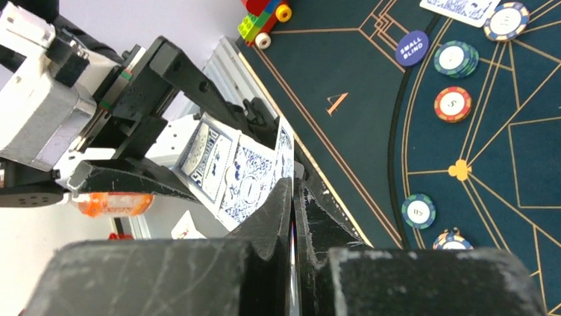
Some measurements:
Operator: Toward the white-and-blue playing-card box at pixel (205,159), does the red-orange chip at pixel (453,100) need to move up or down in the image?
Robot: down
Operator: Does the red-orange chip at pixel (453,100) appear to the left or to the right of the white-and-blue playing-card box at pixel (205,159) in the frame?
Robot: right
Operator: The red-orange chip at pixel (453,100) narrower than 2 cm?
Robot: no
